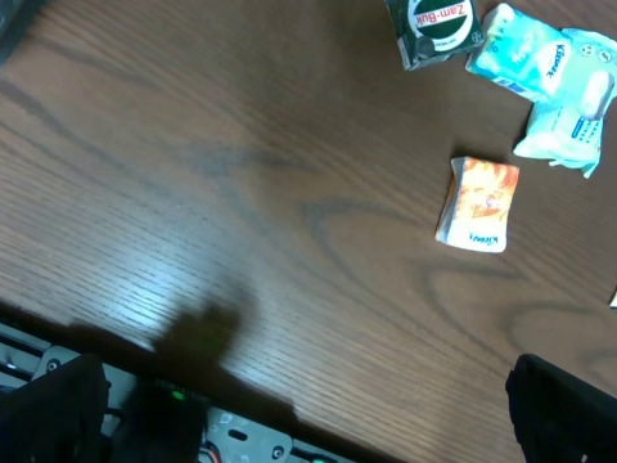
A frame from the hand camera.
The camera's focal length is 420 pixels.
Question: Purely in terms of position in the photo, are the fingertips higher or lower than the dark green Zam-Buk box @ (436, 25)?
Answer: Lower.

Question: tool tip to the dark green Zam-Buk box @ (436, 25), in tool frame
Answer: Right 10.5 cm, up 7.5 cm, forward 29.6 cm.

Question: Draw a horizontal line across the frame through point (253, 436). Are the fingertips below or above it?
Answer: Above.

